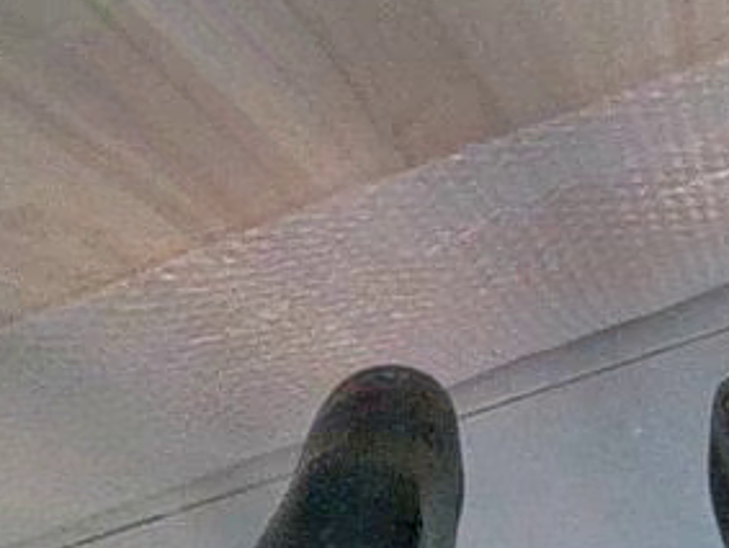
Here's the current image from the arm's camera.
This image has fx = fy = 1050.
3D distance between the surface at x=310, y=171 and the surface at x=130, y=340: 14.8 centimeters
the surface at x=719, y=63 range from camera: 39.1 centimeters
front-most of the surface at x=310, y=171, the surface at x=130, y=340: the surface at x=310, y=171
